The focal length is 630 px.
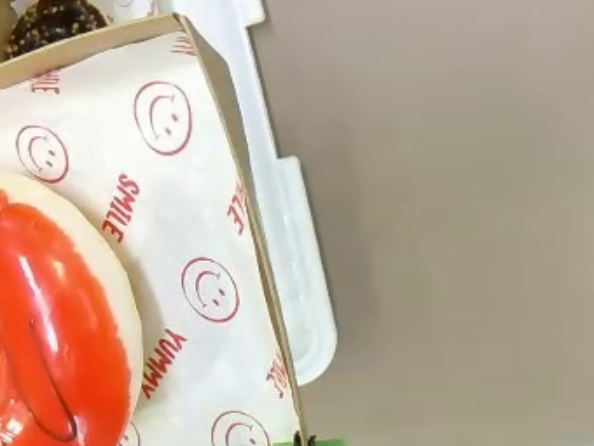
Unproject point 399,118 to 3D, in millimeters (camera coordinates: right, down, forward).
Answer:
(75, -78, 459)

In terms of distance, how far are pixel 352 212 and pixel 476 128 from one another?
0.372 ft

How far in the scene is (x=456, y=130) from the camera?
0.46m

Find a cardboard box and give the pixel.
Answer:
[219, 219]

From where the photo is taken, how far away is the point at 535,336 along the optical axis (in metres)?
0.48

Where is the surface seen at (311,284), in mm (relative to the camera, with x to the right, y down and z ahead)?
(11, 45, 472)

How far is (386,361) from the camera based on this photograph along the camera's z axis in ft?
1.67

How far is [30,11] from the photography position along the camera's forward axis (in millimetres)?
447

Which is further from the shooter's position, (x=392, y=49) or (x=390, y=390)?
(x=390, y=390)

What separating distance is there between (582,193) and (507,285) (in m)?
0.09

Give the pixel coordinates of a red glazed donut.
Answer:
[9,329]

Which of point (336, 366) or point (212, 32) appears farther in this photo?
point (336, 366)

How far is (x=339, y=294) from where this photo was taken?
0.50 m

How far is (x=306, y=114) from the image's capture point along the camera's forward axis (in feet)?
1.54

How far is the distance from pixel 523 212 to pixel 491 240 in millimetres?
33

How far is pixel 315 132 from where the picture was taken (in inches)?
18.55

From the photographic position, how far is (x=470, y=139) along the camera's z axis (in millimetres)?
455

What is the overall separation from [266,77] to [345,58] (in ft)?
0.20
